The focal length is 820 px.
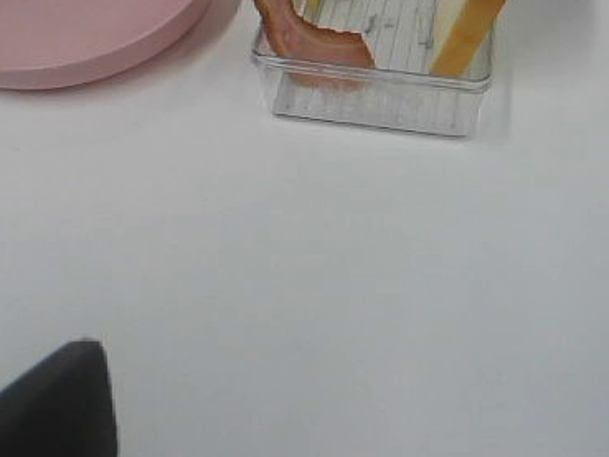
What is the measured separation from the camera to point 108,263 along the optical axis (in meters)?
0.43

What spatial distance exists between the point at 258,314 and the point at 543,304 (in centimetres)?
13.9

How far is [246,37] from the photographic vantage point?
1.725 ft

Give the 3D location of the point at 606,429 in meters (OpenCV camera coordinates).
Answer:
(0.132, 0.088, 0.360)

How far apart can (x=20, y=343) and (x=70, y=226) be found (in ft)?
0.22

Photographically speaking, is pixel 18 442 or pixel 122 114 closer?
pixel 18 442

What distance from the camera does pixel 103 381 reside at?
0.392ft

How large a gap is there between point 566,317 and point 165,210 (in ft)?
0.70

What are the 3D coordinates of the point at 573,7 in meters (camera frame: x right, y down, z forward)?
(0.179, -0.147, 0.529)

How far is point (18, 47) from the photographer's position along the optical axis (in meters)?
0.52

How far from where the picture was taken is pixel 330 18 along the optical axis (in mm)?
532

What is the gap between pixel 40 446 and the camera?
0.10 meters

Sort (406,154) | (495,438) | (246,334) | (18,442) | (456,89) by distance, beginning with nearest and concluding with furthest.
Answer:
(18,442) < (495,438) < (246,334) < (456,89) < (406,154)

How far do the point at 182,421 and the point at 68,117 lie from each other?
0.20 metres

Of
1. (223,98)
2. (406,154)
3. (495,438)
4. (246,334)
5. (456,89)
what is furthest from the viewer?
(223,98)

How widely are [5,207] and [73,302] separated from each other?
75 millimetres

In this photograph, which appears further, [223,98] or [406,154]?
[223,98]

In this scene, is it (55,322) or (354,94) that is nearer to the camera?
(55,322)

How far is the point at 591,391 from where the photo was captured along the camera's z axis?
1.216ft

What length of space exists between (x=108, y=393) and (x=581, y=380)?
298 mm

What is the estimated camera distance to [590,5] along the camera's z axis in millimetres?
530

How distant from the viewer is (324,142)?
46.9cm

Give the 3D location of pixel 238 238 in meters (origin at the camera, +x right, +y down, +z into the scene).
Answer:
(-0.034, 0.005, 0.432)
